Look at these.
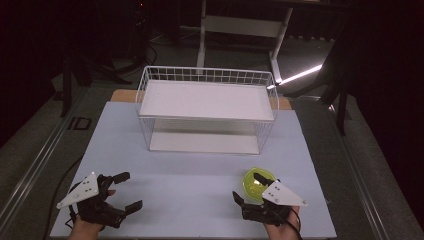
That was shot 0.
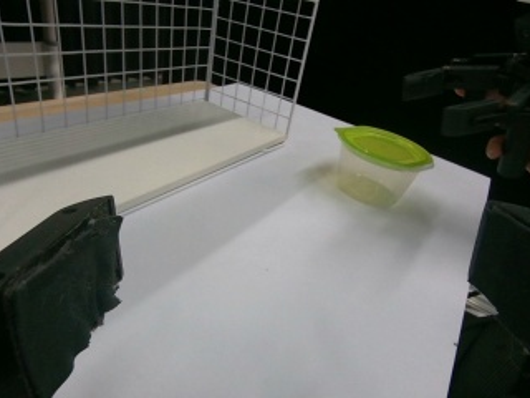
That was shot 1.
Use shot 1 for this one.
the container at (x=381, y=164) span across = 102 mm
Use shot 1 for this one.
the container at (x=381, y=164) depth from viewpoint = 385 mm
